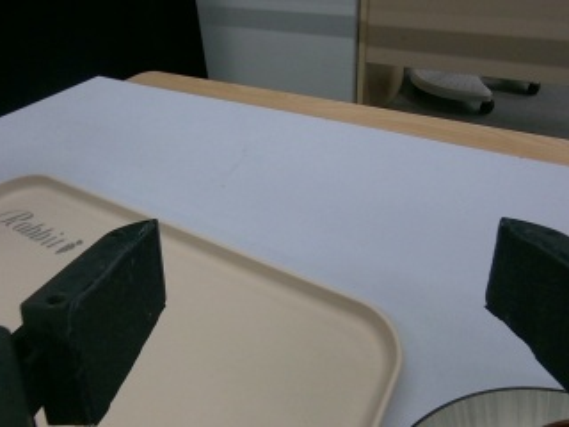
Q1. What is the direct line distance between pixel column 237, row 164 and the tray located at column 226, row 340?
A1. Estimated: 0.20 m.

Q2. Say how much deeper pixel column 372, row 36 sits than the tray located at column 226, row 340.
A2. That's about 1.10 m.

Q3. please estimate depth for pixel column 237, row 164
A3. Maybe 0.38 m.

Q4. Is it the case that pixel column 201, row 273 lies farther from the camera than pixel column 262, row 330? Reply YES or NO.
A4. YES

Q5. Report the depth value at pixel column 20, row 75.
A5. Somewhere near 0.94 m.

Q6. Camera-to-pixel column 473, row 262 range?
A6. It's 0.26 m away.

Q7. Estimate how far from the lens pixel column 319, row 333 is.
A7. 0.22 m or so.

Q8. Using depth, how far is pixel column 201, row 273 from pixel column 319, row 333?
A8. ~0.09 m

